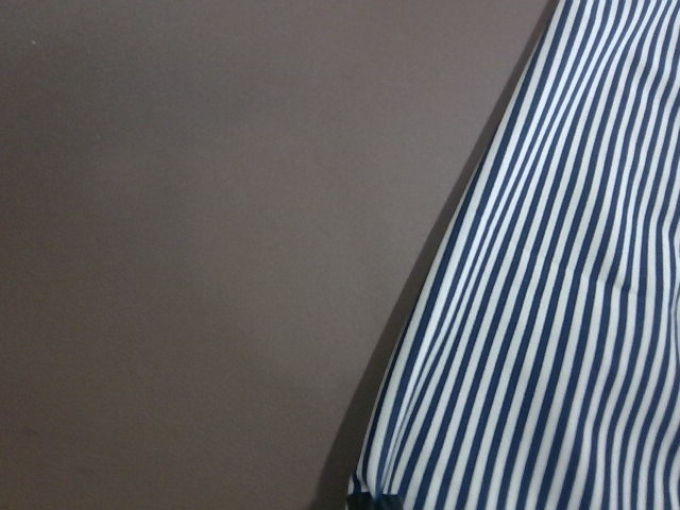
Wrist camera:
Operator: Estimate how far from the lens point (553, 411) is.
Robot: 179 millimeters
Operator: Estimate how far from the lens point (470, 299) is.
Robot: 186 millimeters
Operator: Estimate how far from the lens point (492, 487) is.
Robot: 169 millimeters
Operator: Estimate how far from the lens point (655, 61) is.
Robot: 235 millimeters
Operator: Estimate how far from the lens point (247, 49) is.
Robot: 197 millimeters
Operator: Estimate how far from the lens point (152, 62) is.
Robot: 188 millimeters
